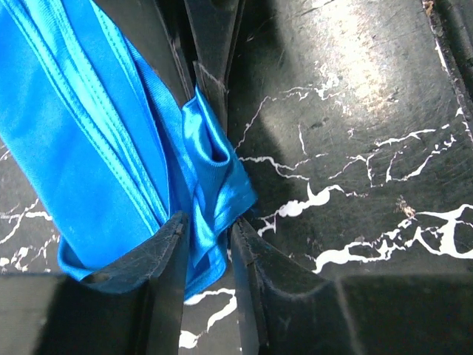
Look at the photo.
Question: how far r the fingers from the cloth near (126,159)
Tell me briefly.
Answer: Distance from the fingertips to the cloth near (126,159): 6.4 cm.

